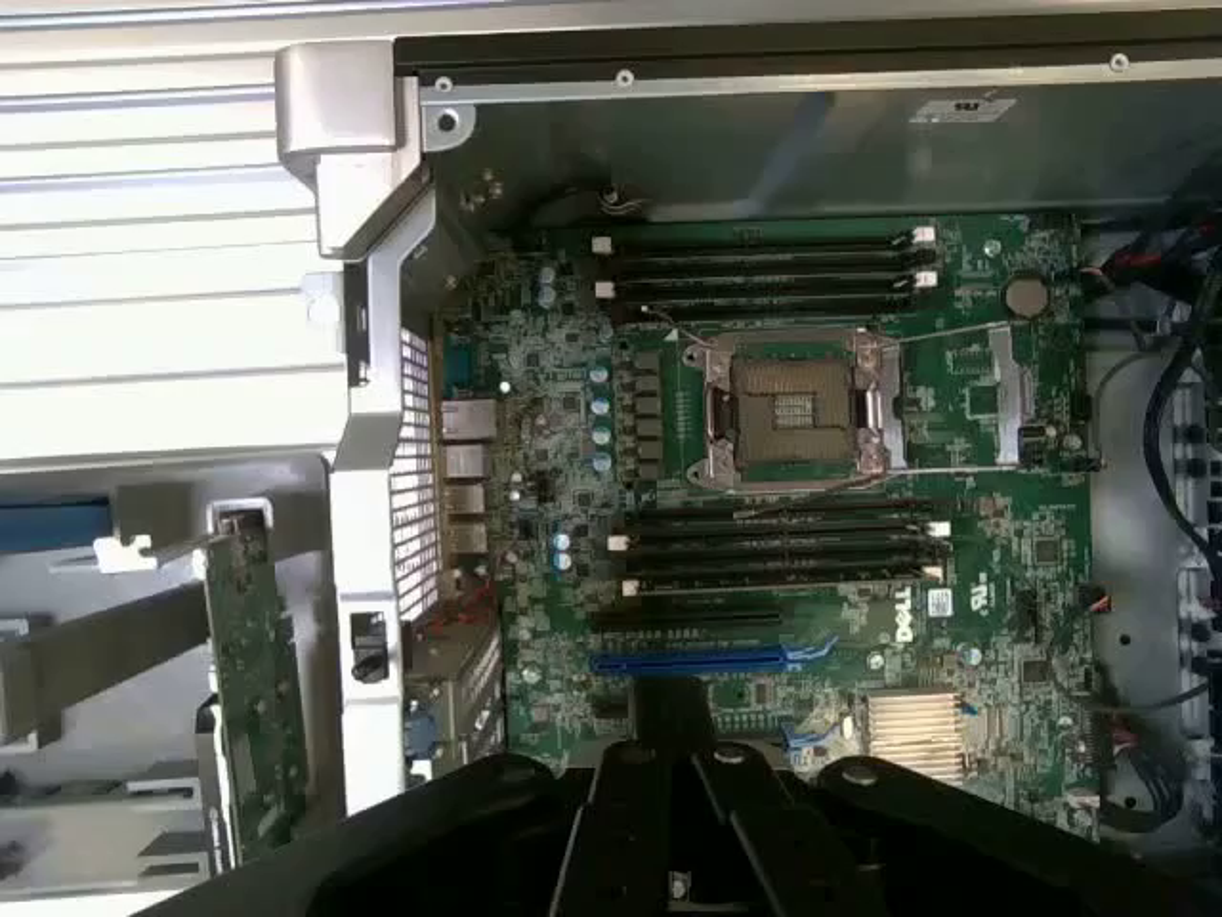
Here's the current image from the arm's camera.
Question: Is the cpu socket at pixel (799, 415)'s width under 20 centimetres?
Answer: yes

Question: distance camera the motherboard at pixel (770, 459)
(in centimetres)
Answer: about 35.2 centimetres

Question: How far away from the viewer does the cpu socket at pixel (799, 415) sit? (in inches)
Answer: about 13.9 inches

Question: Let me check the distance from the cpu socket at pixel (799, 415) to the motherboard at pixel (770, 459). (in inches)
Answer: about 1.0 inches

